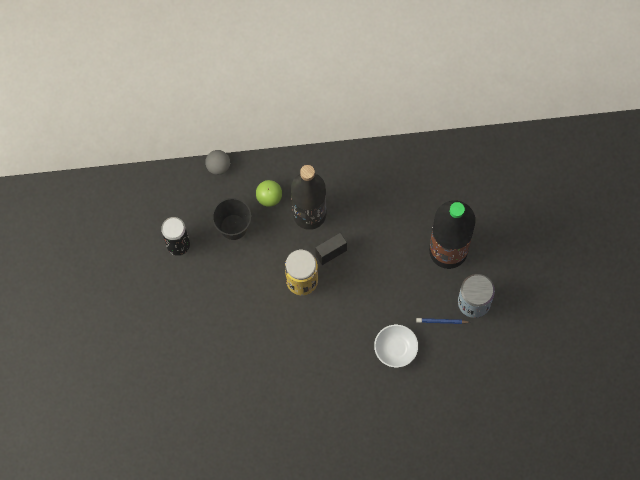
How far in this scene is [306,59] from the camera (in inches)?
200.31

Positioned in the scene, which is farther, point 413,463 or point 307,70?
point 307,70

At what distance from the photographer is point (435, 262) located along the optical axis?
13.242ft

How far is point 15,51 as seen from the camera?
510.4 centimetres

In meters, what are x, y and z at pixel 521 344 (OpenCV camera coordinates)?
(0.449, 0.233, 3.990)

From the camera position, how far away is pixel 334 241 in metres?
3.992

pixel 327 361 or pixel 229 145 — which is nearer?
pixel 327 361

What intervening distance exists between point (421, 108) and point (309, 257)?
1.248m

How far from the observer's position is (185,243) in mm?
3997

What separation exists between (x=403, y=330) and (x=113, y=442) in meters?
0.686

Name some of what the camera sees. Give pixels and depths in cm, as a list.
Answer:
- jar (301, 272): 389.5 cm
- bottle (308, 199): 387.8 cm

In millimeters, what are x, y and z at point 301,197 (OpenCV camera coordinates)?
(-40, -92, 3878)

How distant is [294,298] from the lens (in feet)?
13.206

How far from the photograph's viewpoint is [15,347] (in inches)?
157.48

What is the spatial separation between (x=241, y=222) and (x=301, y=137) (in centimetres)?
98.9

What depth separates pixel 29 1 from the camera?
5147 mm

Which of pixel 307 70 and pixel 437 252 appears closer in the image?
pixel 437 252

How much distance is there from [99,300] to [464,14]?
1622 millimetres
